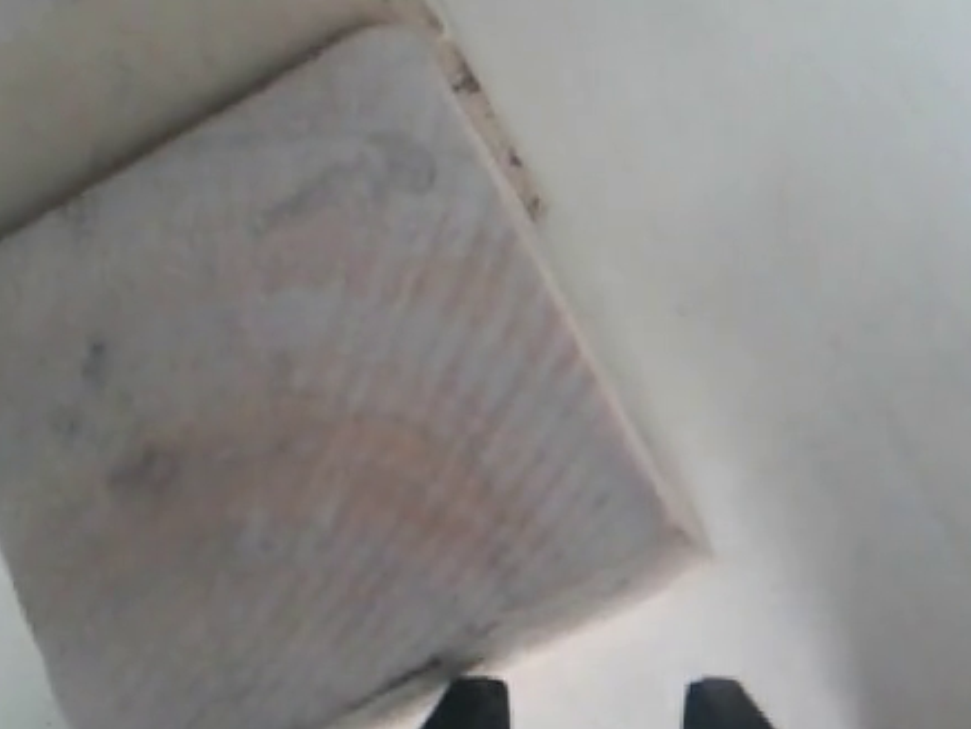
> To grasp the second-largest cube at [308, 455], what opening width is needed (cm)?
6.0
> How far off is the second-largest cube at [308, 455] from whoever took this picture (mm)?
103
